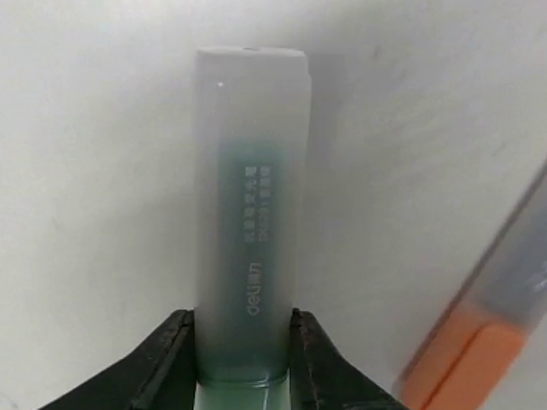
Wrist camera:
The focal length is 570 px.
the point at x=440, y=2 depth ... 15 cm
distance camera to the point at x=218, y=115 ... 11 cm
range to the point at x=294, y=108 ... 11 cm
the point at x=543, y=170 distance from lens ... 16 cm
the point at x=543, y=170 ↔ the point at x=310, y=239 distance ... 7 cm
